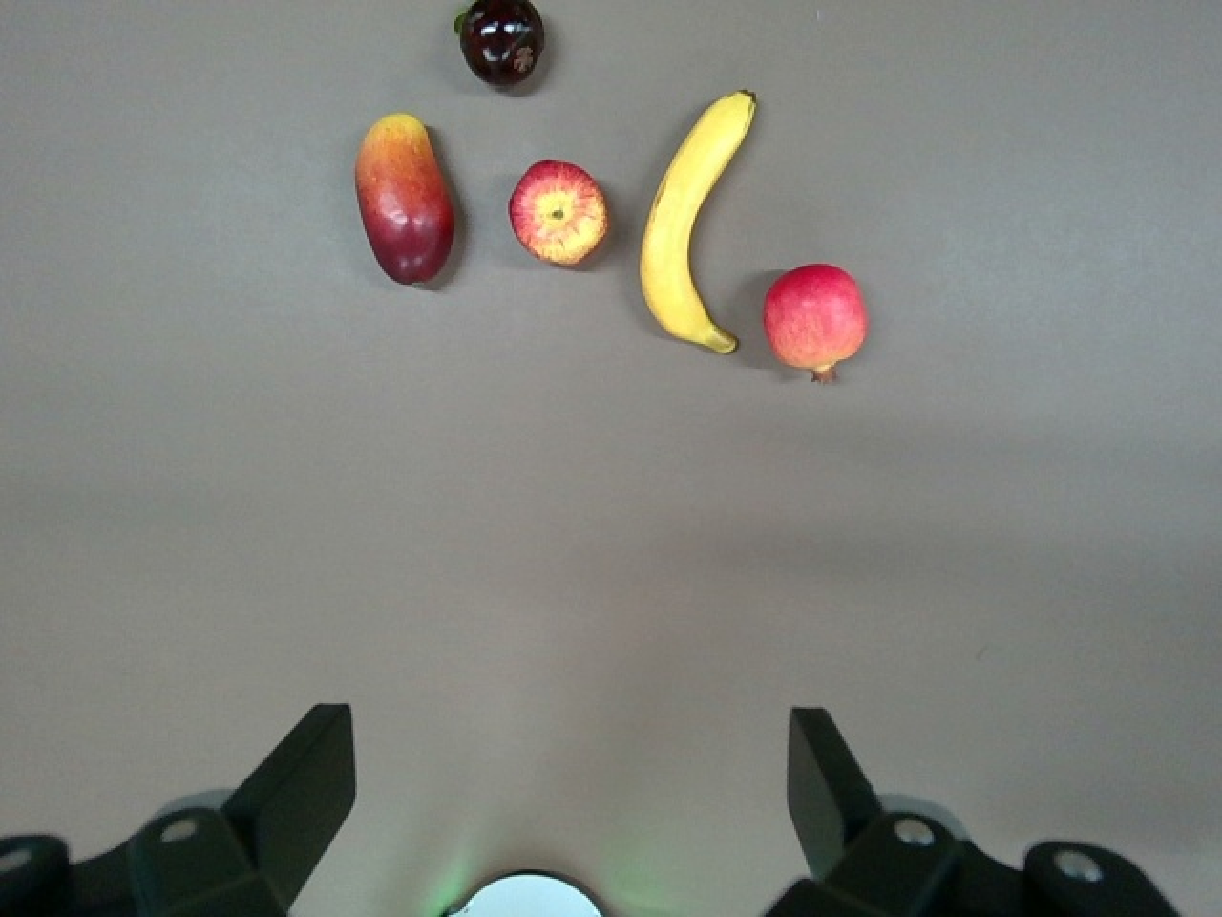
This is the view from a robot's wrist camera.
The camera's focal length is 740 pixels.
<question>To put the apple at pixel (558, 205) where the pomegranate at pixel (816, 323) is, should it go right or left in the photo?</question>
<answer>Right.</answer>
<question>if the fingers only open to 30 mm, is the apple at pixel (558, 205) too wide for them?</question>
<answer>Yep.</answer>
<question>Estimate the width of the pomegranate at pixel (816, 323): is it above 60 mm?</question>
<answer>Yep.</answer>
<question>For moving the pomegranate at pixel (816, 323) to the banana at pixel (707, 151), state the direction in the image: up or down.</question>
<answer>Up.</answer>
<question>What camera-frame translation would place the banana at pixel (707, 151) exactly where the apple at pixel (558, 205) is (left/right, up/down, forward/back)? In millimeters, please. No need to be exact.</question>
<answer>108 mm left, 45 mm down, 16 mm back.</answer>
